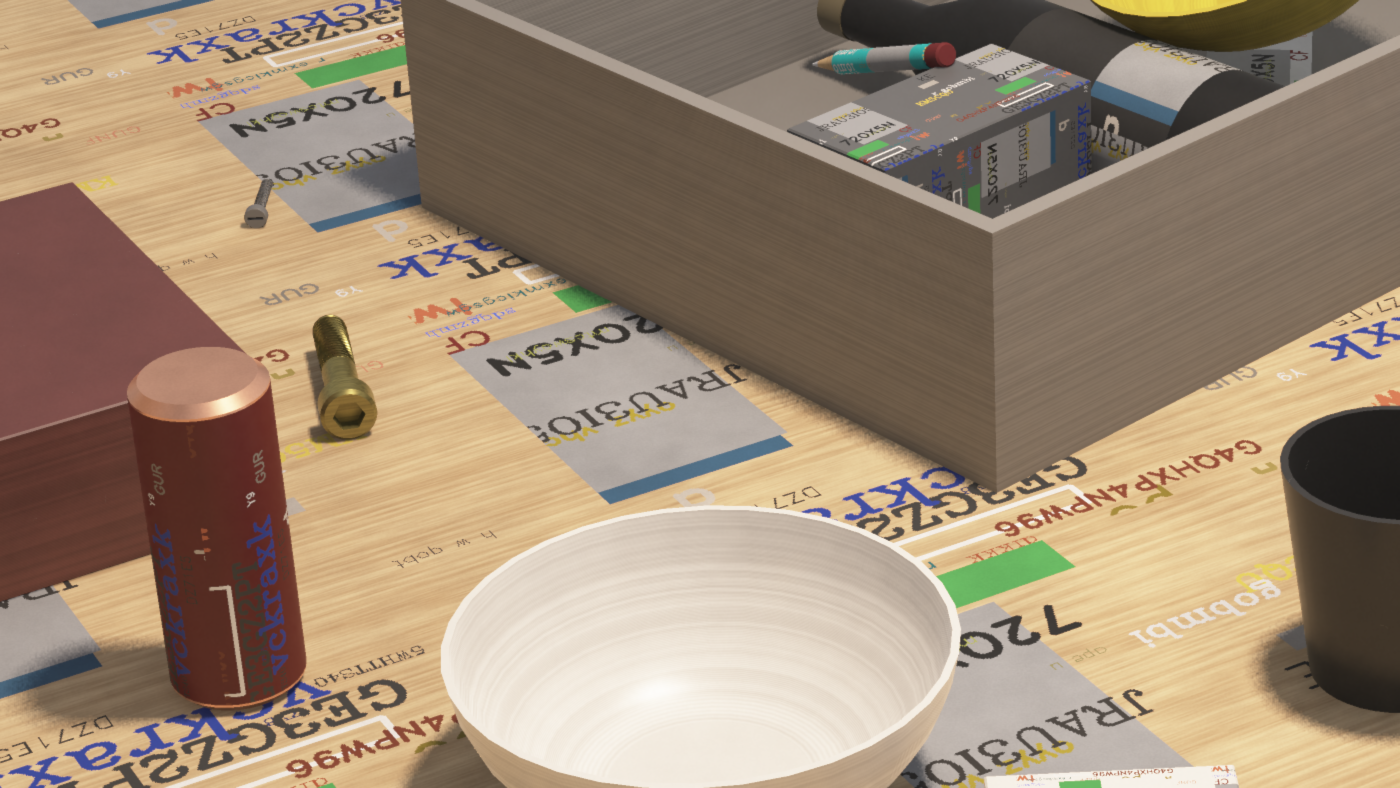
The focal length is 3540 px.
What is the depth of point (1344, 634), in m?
1.298
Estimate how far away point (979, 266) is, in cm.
142.4
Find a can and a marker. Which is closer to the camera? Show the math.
Can: at (218, 526), depth ≈ 131.2 cm
Marker: at (890, 58), depth ≈ 169.0 cm
Comparison: 131.2 < 169.0
Closer: can
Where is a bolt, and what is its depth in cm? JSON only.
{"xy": [258, 209], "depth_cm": 172.4}
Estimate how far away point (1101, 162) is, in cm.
166.2
